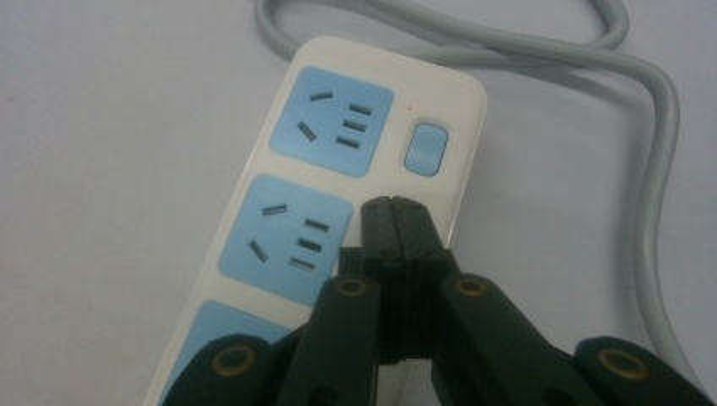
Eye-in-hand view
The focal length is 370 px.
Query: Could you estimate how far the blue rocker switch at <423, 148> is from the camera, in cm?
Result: Roughly 11.9 cm.
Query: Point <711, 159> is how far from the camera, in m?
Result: Roughly 0.145 m.
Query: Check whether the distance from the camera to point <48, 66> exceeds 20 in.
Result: No.
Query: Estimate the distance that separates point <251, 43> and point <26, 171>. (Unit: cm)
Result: Roughly 10.8 cm.
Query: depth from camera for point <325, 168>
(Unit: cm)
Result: Roughly 11.8 cm.
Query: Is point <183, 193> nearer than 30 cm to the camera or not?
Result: Yes.
